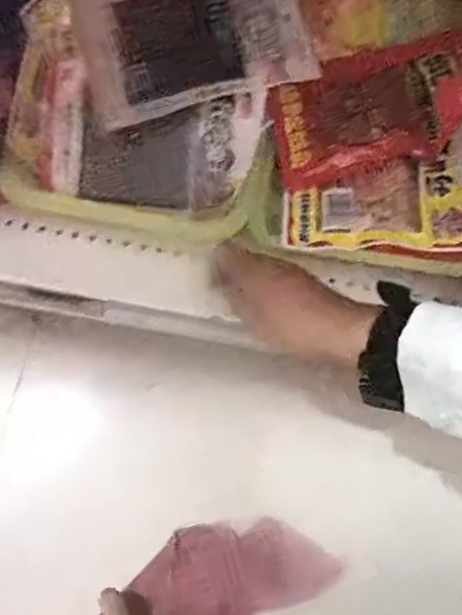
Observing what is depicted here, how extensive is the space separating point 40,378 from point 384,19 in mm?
775

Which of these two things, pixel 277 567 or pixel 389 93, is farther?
pixel 277 567

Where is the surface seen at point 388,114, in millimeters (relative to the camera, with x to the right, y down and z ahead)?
(123, -151, 423)

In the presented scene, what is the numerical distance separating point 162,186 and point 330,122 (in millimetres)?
145

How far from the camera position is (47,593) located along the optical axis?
2.842ft

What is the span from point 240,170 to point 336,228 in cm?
8.6

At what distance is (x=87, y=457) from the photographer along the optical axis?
961 millimetres

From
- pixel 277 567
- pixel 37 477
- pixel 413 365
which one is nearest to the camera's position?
pixel 413 365

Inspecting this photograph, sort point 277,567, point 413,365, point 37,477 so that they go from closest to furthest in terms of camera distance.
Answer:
1. point 413,365
2. point 277,567
3. point 37,477

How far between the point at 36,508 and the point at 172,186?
0.666 m

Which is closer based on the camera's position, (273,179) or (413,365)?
(413,365)

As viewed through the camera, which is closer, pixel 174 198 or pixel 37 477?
pixel 174 198

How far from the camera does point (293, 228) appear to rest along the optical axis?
16.25 inches

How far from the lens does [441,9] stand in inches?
15.93

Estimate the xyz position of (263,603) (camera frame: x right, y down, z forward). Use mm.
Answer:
(29, 264, 502)

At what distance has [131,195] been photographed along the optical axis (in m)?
0.458

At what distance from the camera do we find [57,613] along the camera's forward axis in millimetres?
866

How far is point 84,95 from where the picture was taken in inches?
17.41

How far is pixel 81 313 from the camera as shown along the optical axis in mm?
474

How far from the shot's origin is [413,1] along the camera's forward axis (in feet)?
1.356

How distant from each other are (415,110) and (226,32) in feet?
0.535

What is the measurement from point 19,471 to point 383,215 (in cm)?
73.9

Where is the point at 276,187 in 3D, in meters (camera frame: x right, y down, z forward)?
(0.035, -0.094, 0.425)
